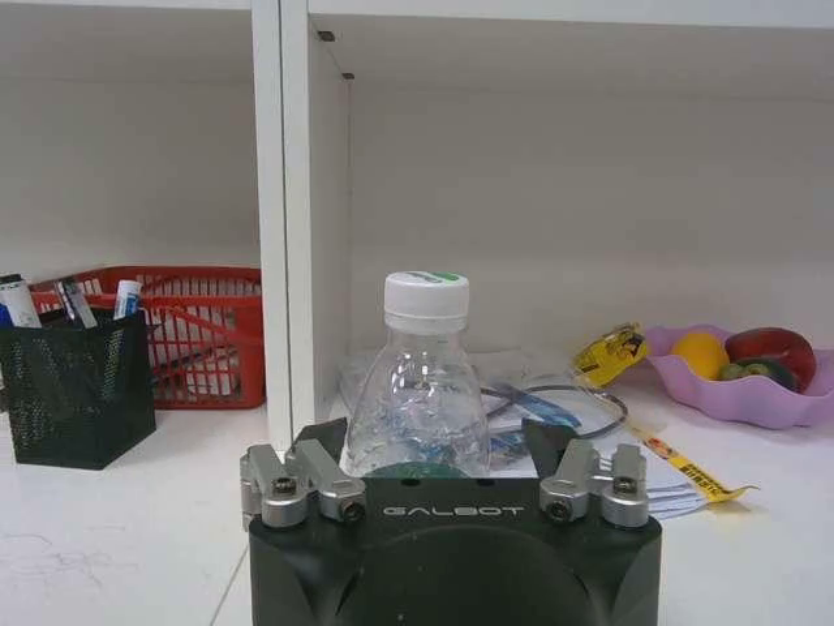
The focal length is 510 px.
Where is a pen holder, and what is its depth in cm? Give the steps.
Pixel: (77, 386)
Endpoints: (71, 323), (88, 468)
Apparent size = sqrt((88 - 71)^2 + (468 - 323)^2) = 146 px
True size ≈ 11.2 cm
Distance from the camera = focal length * true size / apparent size = 510 * 11.2 / 146 = 39.1 cm
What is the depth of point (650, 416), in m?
0.50
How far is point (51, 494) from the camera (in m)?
0.35
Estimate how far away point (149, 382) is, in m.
0.43
